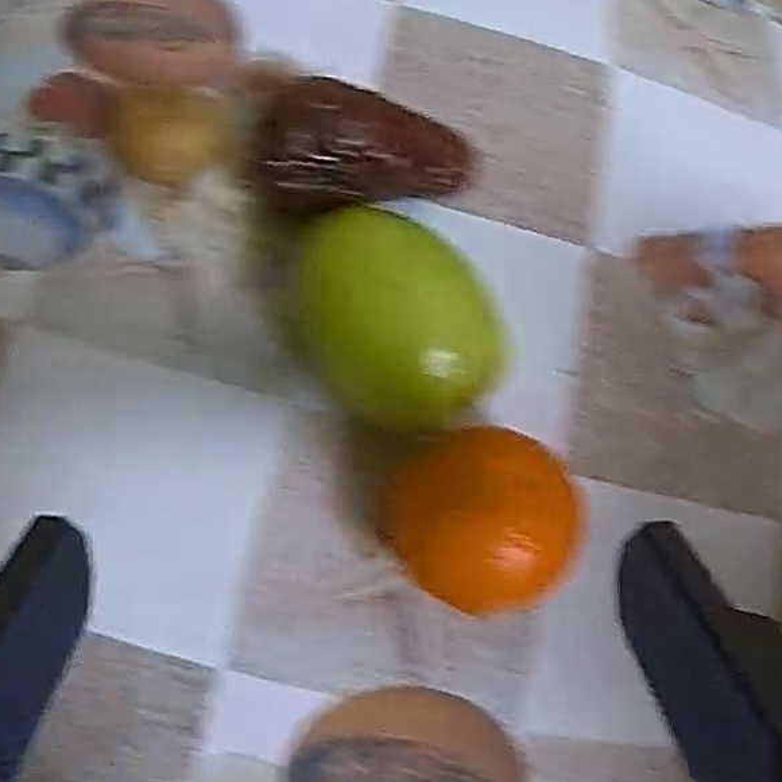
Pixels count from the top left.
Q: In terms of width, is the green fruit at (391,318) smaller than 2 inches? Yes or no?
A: yes
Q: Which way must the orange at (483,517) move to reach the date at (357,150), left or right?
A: left
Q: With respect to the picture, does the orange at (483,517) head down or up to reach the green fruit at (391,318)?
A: up
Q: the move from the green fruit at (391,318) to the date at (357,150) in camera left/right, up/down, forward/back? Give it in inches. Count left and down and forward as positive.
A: (0.2, -1.5, 0.8)
